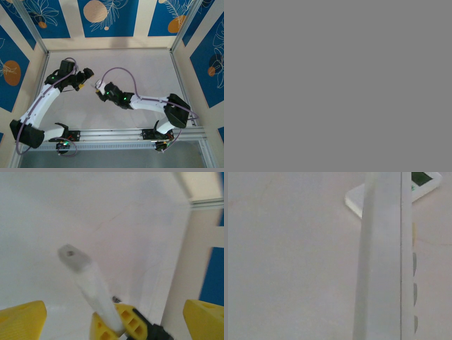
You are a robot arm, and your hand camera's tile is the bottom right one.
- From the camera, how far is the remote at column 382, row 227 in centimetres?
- 8.4 cm.
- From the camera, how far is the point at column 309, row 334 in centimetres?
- 26.1 cm.
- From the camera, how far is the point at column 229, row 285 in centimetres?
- 29.1 cm.
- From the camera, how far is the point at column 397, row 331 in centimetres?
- 6.9 cm.
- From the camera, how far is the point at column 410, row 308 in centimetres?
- 7.1 cm.
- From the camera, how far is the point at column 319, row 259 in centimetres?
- 30.8 cm.
